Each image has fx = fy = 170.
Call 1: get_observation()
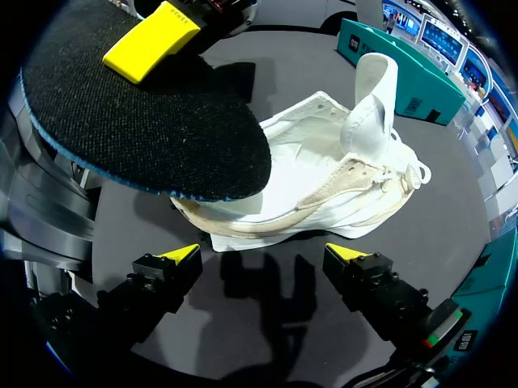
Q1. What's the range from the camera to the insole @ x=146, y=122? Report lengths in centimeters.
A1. About 4.6 cm

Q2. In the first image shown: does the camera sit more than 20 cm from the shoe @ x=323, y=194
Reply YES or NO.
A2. NO

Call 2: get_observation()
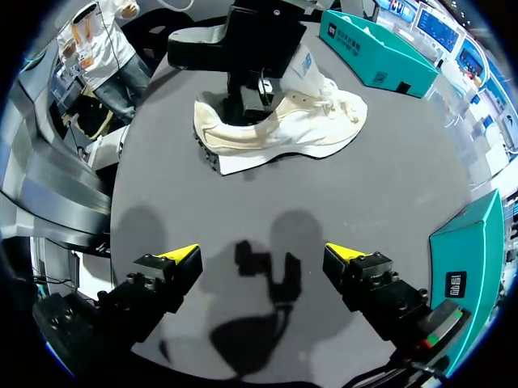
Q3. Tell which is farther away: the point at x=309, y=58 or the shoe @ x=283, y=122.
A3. The shoe @ x=283, y=122

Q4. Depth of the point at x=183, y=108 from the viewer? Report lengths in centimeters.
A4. About 31.8 cm

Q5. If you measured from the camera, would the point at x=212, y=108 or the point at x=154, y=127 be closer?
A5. The point at x=212, y=108

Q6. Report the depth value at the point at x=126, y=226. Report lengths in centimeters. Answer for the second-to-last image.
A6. About 18.8 cm

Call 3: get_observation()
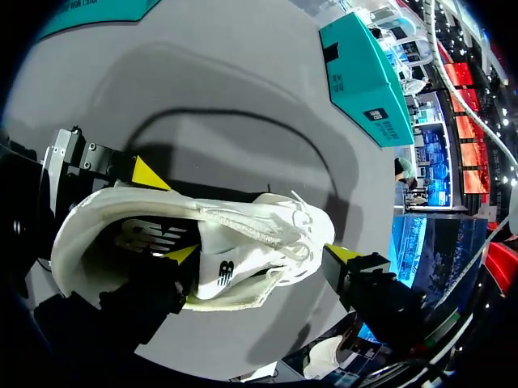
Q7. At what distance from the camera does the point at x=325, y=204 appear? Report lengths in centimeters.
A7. About 30.0 cm

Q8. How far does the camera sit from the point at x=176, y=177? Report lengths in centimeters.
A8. About 16.3 cm

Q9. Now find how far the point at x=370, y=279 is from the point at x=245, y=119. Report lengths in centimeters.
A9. About 21.0 cm

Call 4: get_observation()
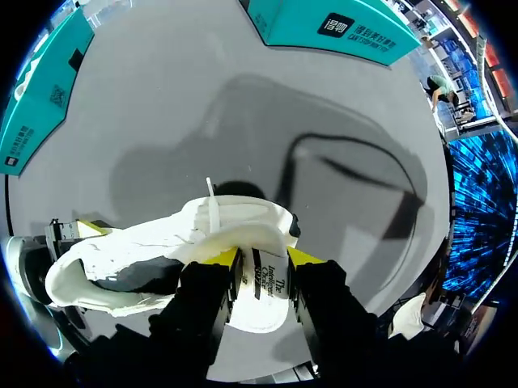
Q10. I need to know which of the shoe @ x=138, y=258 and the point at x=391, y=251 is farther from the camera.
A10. The point at x=391, y=251

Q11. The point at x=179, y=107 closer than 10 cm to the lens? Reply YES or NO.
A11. NO

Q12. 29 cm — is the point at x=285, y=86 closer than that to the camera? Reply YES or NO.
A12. YES

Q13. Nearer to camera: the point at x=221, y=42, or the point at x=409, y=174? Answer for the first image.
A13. The point at x=409, y=174

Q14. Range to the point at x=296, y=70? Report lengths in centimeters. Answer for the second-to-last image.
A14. About 26.8 cm

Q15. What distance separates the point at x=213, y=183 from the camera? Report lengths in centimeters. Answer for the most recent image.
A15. About 19.3 cm

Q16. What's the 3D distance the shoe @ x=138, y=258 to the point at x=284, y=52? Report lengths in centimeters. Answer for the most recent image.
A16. About 36.5 cm

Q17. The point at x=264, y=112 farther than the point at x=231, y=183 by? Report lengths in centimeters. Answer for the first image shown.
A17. About 19.4 cm

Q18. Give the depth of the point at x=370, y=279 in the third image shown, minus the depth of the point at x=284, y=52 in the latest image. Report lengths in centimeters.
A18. -16.0 cm

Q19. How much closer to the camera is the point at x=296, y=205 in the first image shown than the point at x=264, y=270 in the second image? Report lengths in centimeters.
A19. 10.9 cm

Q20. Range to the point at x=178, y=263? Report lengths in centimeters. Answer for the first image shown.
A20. About 7.7 cm

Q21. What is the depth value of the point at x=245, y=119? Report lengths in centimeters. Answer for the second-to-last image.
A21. About 20.9 cm

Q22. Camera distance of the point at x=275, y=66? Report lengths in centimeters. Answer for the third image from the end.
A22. About 13.2 cm

